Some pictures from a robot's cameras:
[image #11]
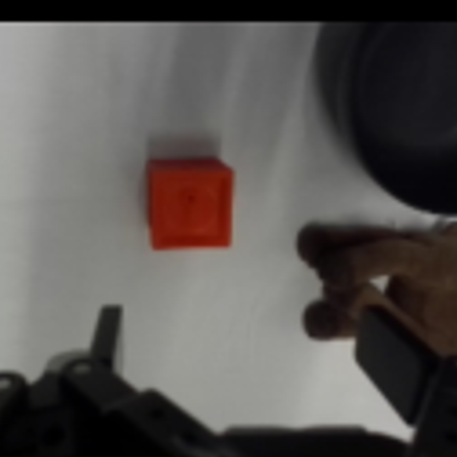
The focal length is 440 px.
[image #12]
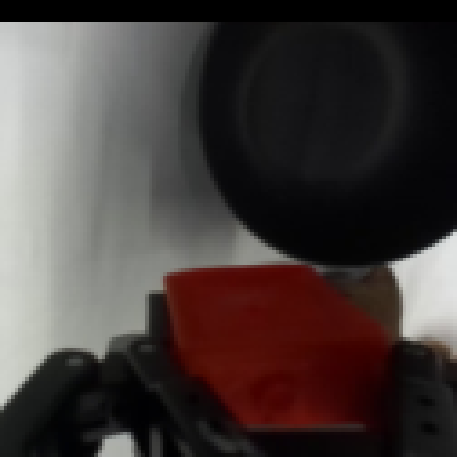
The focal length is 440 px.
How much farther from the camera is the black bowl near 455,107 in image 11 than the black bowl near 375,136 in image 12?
6.1cm
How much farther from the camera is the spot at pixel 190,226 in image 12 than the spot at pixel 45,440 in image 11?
20.5cm
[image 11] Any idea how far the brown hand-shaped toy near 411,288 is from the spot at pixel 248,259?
12.6cm
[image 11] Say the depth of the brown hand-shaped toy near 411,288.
36.2cm
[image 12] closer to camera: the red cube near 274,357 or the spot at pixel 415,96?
the red cube near 274,357
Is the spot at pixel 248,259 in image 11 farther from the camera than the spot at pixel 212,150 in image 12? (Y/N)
Y
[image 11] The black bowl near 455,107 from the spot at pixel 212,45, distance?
19.0cm
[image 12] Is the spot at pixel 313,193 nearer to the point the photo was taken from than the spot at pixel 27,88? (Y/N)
N
